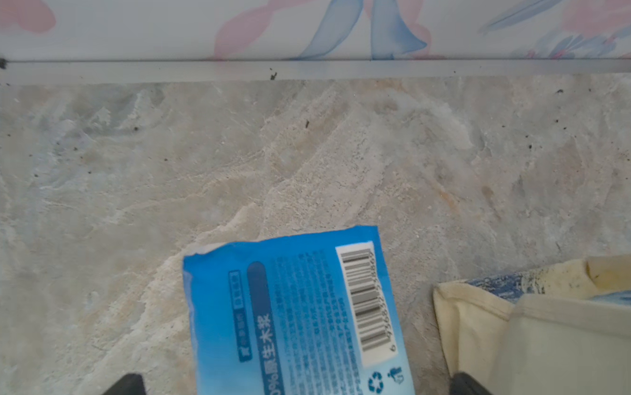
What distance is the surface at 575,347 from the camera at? 12.7cm.
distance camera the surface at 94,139 17.9cm.
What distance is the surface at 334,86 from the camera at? 24.6cm.
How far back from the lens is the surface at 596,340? 12.1cm.
